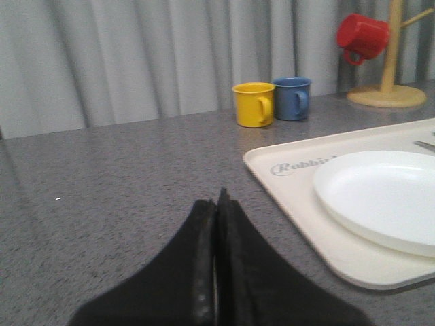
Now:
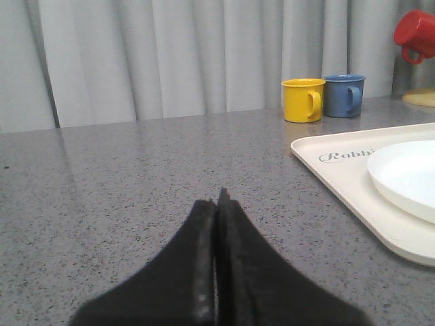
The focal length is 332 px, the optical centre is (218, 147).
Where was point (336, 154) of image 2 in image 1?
[287, 165]
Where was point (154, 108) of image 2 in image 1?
[105, 114]
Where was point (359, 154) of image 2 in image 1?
[307, 164]
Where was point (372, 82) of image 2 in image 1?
[318, 81]
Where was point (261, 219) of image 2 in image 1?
hidden
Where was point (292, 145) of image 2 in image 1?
[246, 157]
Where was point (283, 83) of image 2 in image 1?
[234, 89]
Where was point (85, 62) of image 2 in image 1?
[24, 69]
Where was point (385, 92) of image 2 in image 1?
[331, 90]
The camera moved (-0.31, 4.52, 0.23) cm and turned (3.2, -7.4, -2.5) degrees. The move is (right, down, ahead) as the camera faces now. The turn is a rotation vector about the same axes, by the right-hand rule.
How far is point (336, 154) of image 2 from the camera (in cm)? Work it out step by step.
Same point in image 1: (287, 165)
Lens distortion: small
Without the rotation = (287, 165) rotated by (-3.2, 7.4, 2.5) degrees = (332, 189)
Parallax in y = 189 - 154 = 35 px
Pixels from centre = 189 - 147 = 42 px
Depth = (focal length * move down - pixels from centre * move ahead) / parallax = (332 * 4.52 - 42 * 0.23) / 35 = (1500.64 - 9.66) / 35 = 1490.98 / 35 = 42.6 cm
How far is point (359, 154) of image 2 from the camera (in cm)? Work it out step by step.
Same point in image 1: (307, 164)
Lens distortion: small
Without the rotation = (307, 164) rotated by (-3.2, 7.4, 2.5) degrees = (354, 189)
Parallax in y = 189 - 154 = 35 px
Pixels from centre = 189 - 147 = 42 px
Depth = (focal length * move down - pixels from centre * move ahead) / parallax = (332 * 4.52 - 42 * 0.23) / 35 = (1500.64 - 9.66) / 35 = 1490.98 / 35 = 42.6 cm
